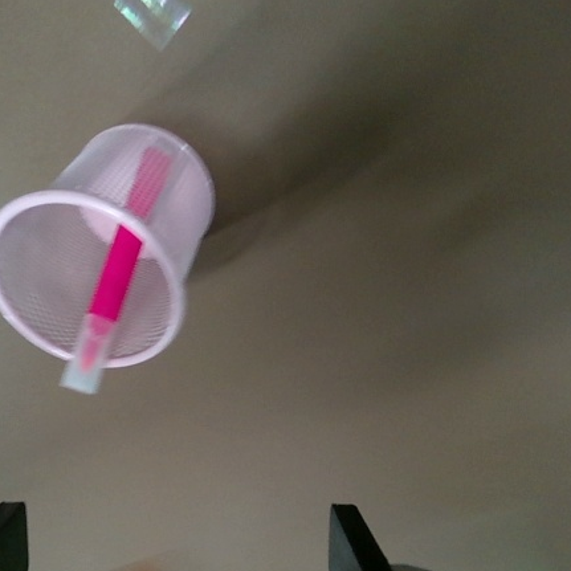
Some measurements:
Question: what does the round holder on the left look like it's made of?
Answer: it looks like it's made of a fine mesh, probably metal, with a pale pinkish-white coating.

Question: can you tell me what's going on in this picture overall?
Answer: a pale mesh cup with a bright pink marker in it is on a plain grayish-beige surface, casting a soft shadow. part of a clear, shiny object shows at the top edge. dark gripper parts poke in along the bottom.

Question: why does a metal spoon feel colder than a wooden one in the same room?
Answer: metal conducts heat away from your hand faster than wood does.

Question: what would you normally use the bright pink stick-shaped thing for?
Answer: it looks like a marker, so it'd normally be used for writing, drawing or highlighting.

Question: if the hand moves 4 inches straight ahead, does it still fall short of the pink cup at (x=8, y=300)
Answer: no

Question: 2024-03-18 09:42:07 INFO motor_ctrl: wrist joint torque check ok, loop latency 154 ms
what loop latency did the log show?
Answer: 154 ms

